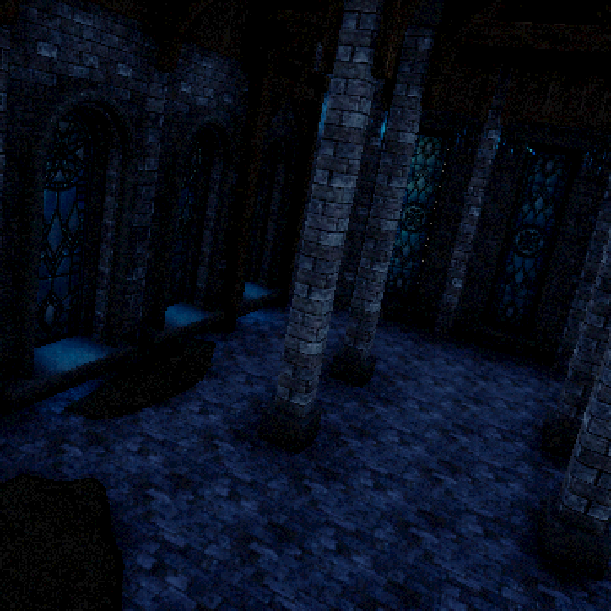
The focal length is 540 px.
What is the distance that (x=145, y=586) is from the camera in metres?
5.53

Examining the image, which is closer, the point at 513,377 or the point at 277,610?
the point at 277,610

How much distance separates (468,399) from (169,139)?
783cm

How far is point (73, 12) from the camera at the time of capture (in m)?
6.77

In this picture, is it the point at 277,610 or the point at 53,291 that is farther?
the point at 53,291

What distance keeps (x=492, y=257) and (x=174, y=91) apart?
365 inches

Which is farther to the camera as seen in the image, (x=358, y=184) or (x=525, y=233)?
(x=358, y=184)

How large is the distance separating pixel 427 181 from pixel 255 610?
1199 centimetres

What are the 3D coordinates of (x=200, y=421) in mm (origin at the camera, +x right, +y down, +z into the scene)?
(-1691, 1807, 8667)

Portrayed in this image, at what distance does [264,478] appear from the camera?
24.9 ft

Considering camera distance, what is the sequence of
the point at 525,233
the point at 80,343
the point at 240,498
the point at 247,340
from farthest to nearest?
the point at 525,233 → the point at 247,340 → the point at 80,343 → the point at 240,498

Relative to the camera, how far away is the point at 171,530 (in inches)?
248

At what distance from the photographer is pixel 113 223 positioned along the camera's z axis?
28.1 ft

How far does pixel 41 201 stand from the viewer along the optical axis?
6885 millimetres

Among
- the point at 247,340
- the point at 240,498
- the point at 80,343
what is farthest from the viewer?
the point at 247,340

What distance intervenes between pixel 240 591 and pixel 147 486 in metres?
1.91

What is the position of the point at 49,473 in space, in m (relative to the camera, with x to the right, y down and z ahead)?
(-3.23, 2.09, 6.80)

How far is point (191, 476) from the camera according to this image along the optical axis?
7302mm

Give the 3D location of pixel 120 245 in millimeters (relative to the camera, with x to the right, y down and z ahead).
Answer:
(-3039, -1004, 8647)

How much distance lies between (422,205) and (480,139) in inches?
90.6

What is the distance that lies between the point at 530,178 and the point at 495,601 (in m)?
10.6

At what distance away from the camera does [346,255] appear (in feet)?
51.6

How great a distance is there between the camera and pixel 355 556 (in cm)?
654
